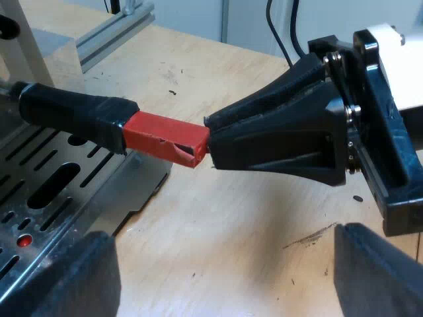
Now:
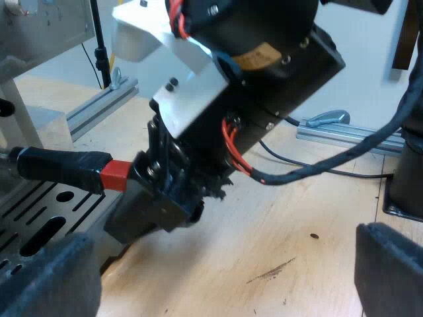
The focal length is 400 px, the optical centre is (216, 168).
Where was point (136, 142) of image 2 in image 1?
[154, 78]
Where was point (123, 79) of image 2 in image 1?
[137, 3]
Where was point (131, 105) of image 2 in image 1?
[147, 35]
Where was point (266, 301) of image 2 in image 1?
[305, 270]
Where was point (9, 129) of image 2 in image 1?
[11, 56]
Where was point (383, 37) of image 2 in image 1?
out of view
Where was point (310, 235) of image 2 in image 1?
[353, 197]
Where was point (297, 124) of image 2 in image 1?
hidden
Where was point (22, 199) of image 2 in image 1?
[29, 140]
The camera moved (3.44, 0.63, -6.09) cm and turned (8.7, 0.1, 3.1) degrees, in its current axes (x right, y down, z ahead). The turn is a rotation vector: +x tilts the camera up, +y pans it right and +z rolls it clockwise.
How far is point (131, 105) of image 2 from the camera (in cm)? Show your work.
In image 1: (147, 35)
Lens distortion: small
Corrected for the turn = (147, 35) rotated by (-8.7, -0.1, -3.1) degrees = (144, 103)
Shift in x = 144 - 131 = 13 px
Pixels from centre = 144 - 216 = -72 px
Depth = (focal length × move right - pixels from centre × move ahead) / shift = (400 × 3.44 - (-72) × (-6.09)) / 13 = (1376 - 438.48) / 13 = 937.52 / 13 = 72.1 cm
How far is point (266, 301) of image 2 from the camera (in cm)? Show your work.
In image 1: (305, 270)
Lens distortion: small
Corrected for the turn = (305, 270) rotated by (-8.7, -0.1, -3.1) degrees = (316, 332)
Shift in x = 316 - 266 = 50 px
Pixels from centre = 316 - 216 = 100 px
Depth = (focal length × move right - pixels from centre × move ahead) / shift = (400 × 3.44 - 100 × (-6.09)) / 50 = (1376 - (-609)) / 50 = 1985 / 50 = 39.7 cm
